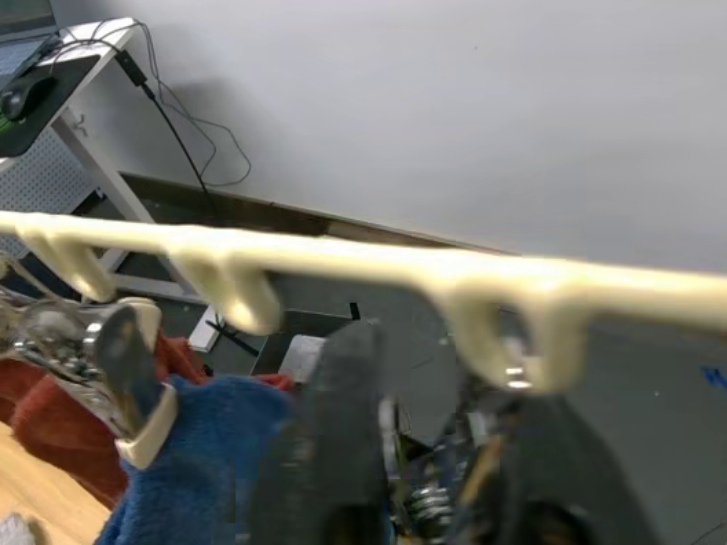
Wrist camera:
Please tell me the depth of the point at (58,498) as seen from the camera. Approx. 354mm.
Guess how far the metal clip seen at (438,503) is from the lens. Approx. 84mm.
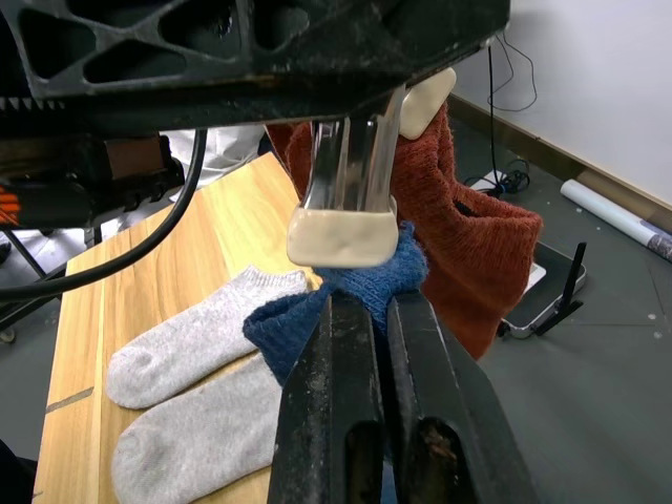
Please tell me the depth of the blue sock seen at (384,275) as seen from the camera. Approx. 88mm.
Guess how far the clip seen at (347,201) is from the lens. Approx. 88mm.
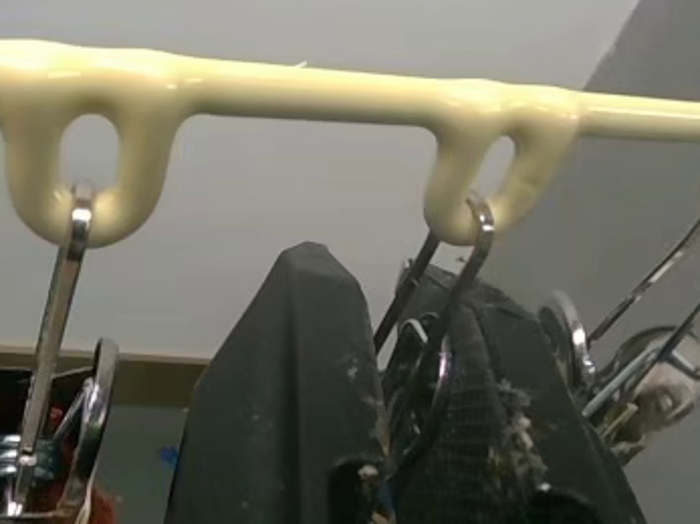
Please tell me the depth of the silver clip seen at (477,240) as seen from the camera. Approx. 98mm.
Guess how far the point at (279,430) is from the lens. Approx. 66mm.
